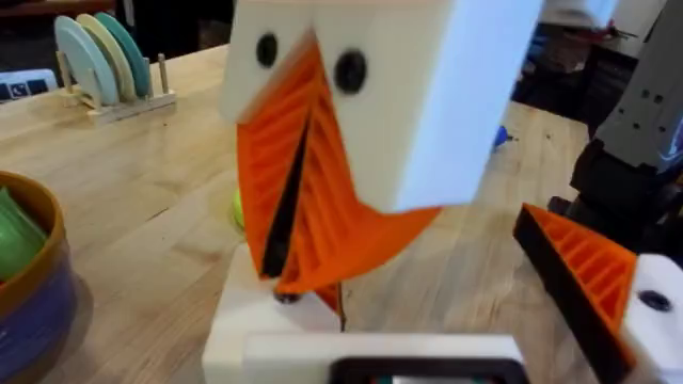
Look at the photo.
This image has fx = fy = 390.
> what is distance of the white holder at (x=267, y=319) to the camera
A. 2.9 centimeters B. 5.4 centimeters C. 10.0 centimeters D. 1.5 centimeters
C.
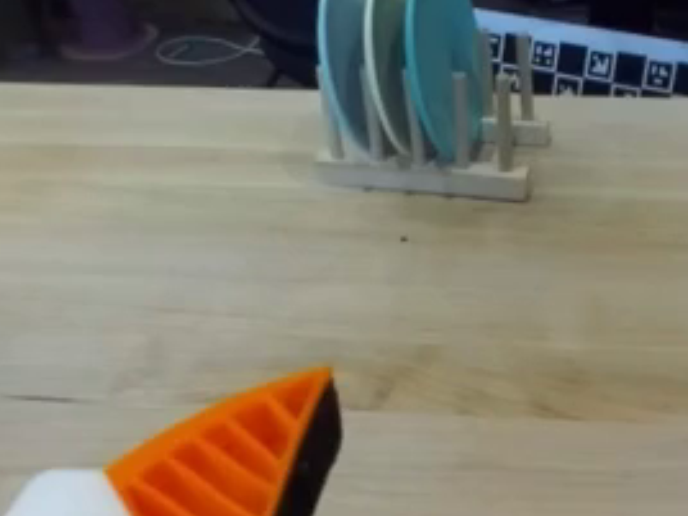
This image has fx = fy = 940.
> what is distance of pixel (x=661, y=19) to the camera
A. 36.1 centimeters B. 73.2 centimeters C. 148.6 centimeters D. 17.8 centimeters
C.
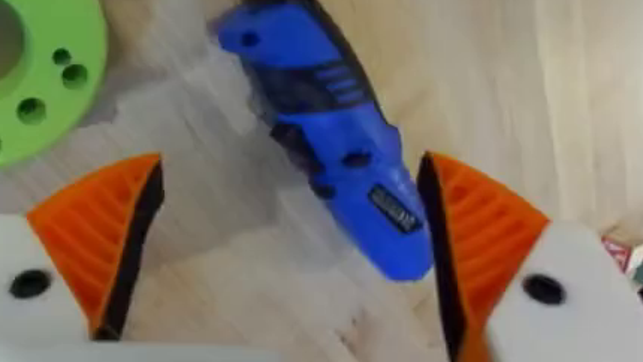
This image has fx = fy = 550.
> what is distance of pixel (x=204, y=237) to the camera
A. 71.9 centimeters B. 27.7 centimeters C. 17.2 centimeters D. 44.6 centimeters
B.
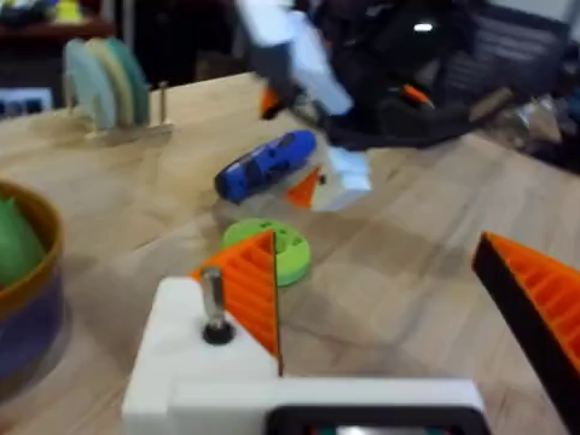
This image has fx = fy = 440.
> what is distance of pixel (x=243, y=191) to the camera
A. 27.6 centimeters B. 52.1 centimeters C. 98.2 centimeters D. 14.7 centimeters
B.
